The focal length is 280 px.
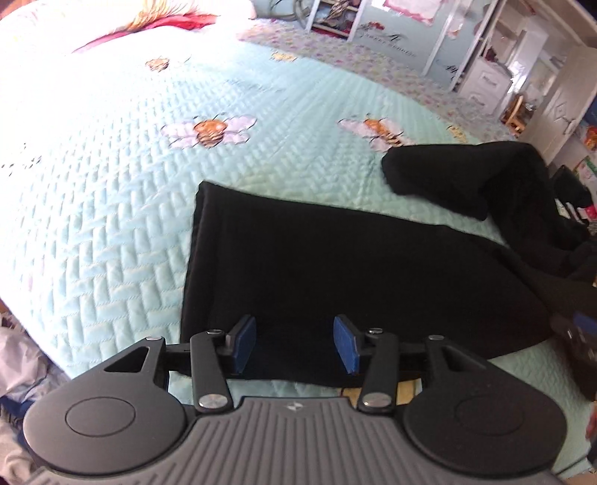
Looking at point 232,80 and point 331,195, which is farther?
point 232,80

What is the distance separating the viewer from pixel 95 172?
249 mm

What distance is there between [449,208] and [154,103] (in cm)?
48.9

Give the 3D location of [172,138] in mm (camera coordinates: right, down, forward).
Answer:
(-156, -146, 312)

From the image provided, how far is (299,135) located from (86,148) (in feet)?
0.997

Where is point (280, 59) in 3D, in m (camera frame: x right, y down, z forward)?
(-0.036, -0.524, 0.620)

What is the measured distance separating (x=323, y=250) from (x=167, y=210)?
151mm

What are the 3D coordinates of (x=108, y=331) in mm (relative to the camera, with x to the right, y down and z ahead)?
(-143, 62, 173)

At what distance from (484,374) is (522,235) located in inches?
16.53

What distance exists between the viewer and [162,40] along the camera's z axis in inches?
22.15

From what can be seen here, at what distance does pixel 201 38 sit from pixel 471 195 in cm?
84.1

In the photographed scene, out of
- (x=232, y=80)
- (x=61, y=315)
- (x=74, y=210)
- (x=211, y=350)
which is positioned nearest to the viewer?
(x=211, y=350)

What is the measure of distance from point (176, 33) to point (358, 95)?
63.2 cm

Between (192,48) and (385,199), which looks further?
(192,48)

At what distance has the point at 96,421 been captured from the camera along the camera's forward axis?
1.81 inches

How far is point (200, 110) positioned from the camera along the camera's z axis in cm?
36.7

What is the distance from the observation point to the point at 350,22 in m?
1.624

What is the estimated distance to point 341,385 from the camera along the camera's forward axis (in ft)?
0.573

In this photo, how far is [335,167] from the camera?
0.353 meters

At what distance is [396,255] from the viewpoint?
0.238 metres

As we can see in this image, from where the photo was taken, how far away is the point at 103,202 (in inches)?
9.04

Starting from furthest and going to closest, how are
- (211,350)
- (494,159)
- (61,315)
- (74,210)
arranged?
(494,159)
(74,210)
(61,315)
(211,350)

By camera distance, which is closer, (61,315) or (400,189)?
(61,315)
